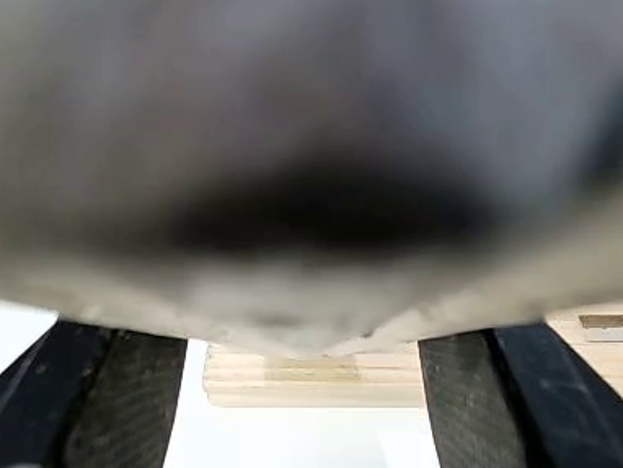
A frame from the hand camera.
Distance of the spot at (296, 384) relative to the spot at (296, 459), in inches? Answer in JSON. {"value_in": 1.3}
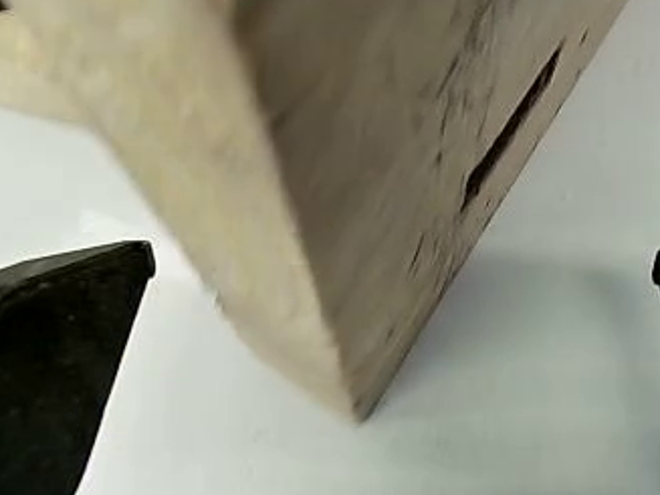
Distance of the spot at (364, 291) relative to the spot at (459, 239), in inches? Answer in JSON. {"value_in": 1.5}
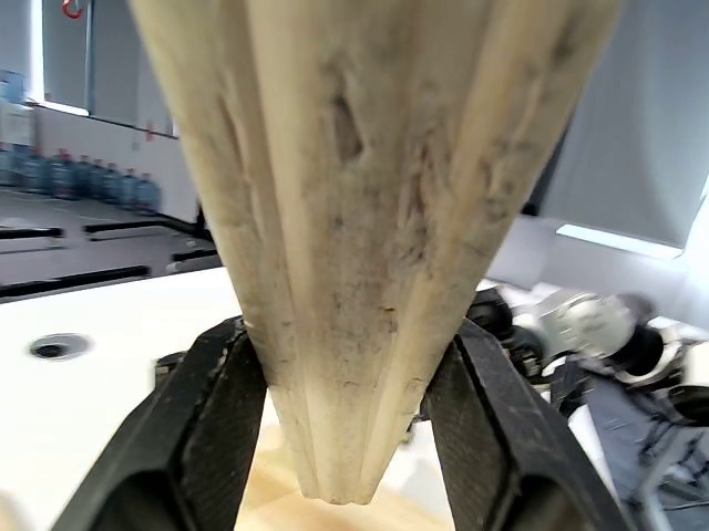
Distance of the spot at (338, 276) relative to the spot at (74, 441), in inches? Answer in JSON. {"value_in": 12.9}
